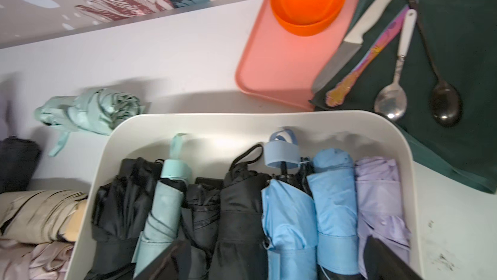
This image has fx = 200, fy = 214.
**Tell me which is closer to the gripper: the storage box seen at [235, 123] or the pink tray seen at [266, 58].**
storage box

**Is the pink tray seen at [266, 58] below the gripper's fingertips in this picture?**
no

